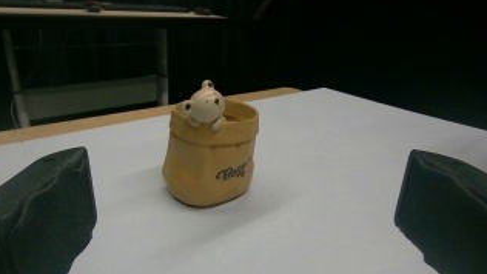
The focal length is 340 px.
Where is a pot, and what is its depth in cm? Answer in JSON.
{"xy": [210, 156], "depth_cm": 27.2}
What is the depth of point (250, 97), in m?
0.697
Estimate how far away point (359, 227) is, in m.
0.286
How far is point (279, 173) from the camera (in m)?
0.367
